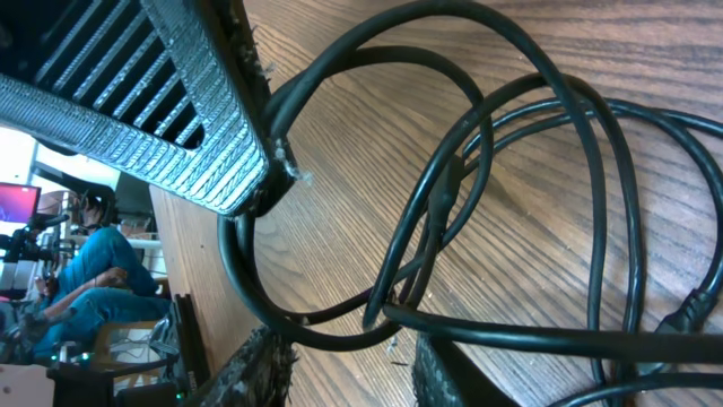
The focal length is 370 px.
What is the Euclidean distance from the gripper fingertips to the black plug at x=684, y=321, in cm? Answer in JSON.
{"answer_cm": 12.7}

